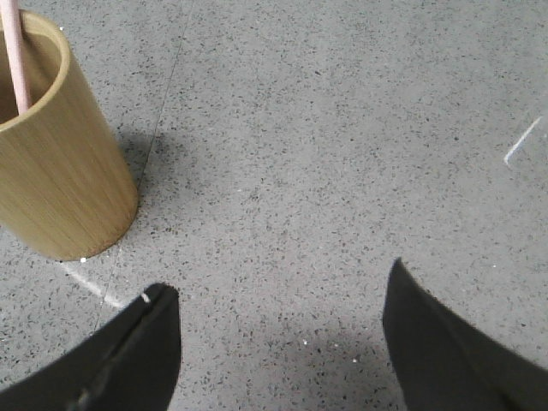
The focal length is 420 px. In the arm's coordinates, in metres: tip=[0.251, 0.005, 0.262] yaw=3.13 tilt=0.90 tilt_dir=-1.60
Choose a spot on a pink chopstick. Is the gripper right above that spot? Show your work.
Pink chopstick: pixel (14, 57)
Going straight down, the gripper lands at: (277, 385)
Error right in the picture ≈ -0.127 m
Error up in the picture ≈ 0.135 m
Picture right, in the arm's axes = (cos(yaw), sin(yaw)) = (cos(3.13), sin(3.13)) = (-1.000, 0.012)
Picture up, in the arm's axes = (-sin(yaw), cos(yaw)) = (-0.012, -1.000)
Move = error right × picture right + error up × picture up = -0.127 × (-1.000, 0.012) + 0.135 × (-0.012, -1.000) = (0.125, -0.137) m
Goal = tip + move = (0.251, 0.005) + (0.125, -0.137) = (0.376, -0.132) m
Distance to move = √(0.125² + (-0.137)²) = 0.185 m
Lined up (within 0.02 m)? 0.185 ≥ 0.02, so no
